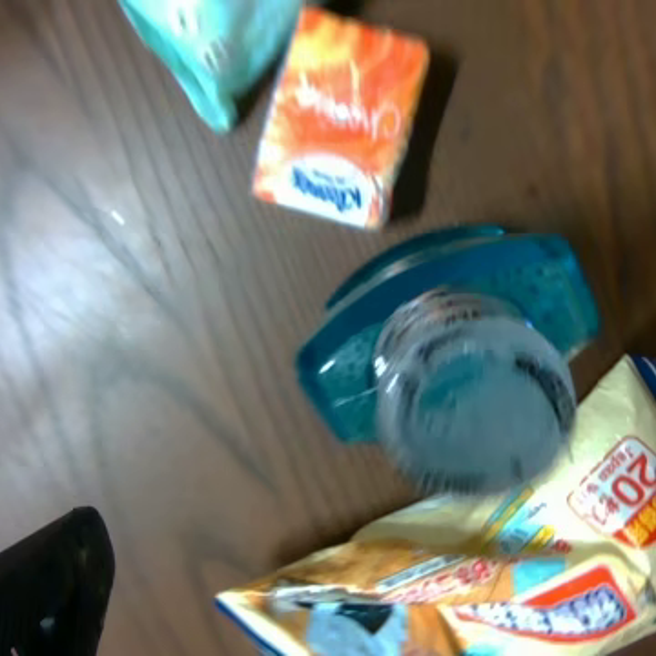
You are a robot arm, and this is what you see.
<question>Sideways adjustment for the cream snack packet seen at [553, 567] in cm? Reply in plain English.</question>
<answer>The lateral move that lines the hand up with the cream snack packet seen at [553, 567] is 6.2 centimeters to the right.</answer>
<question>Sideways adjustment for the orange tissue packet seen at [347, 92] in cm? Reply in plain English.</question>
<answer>The lateral move that lines the hand up with the orange tissue packet seen at [347, 92] is 1.6 centimeters to the left.</answer>
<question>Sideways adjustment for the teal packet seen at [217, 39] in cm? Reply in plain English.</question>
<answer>The lateral move that lines the hand up with the teal packet seen at [217, 39] is 6.2 centimeters to the left.</answer>
